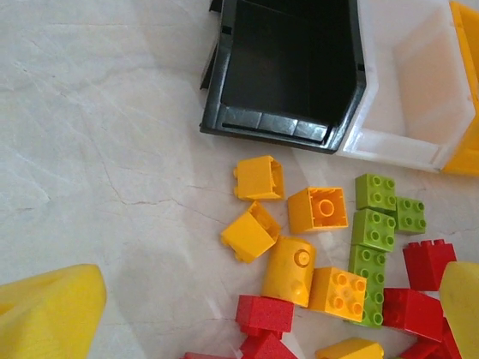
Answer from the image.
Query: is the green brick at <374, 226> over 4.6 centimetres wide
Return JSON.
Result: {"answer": false}
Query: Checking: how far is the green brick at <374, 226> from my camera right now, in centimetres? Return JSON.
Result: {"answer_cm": 29.7}
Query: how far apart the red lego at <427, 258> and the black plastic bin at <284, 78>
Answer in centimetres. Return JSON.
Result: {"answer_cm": 21.4}
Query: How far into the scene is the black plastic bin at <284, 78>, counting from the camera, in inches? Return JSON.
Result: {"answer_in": 13.3}
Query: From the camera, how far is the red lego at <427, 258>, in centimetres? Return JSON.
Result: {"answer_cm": 29.8}
